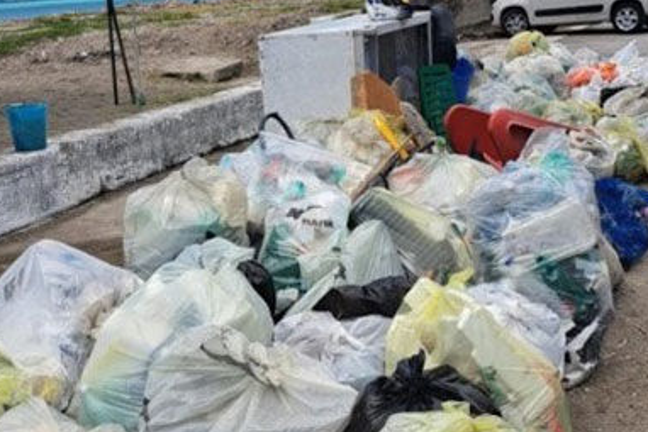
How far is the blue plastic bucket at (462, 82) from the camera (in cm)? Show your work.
Endpoints: (469, 59), (456, 100)
True size: about 35.5 cm
Apparent size = sqrt((469 - 456)^2 + (100 - 59)^2) = 43 px
Focal length: about 930 px
Depth = focal length * true size / apparent size = 930 * 35.5 / 43 = 767.8 cm
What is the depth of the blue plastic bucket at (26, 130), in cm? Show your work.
Endpoints: (26, 101), (26, 152)
True size: about 31.0 cm
Apparent size = 152 - 101 = 51 px
Depth = focal length * true size / apparent size = 930 * 31.0 / 51 = 565.3 cm
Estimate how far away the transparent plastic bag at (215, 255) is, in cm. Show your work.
Endpoints: (174, 262), (253, 248)
True size: about 32.6 cm
Apparent size = sqrt((253 - 174)^2 + (262 - 248)^2) = 80 px
Depth = focal length * true size / apparent size = 930 * 32.6 / 80 = 379.0 cm
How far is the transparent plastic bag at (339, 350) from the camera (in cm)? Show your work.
Endpoints: (274, 341), (385, 341)
True size: about 36.9 cm
Apparent size = 385 - 274 = 111 px
Depth = focal length * true size / apparent size = 930 * 36.9 / 111 = 309.2 cm
